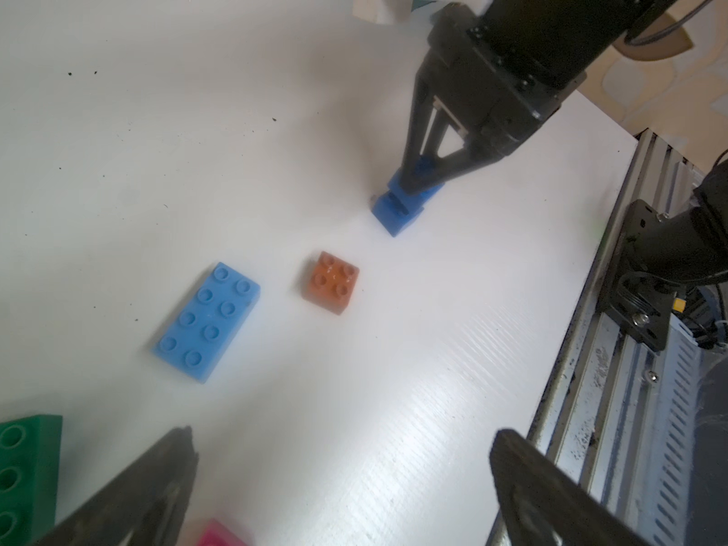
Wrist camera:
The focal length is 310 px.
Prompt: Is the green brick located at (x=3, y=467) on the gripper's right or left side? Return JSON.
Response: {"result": "left"}

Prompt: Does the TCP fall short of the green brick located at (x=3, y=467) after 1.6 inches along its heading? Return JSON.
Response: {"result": false}

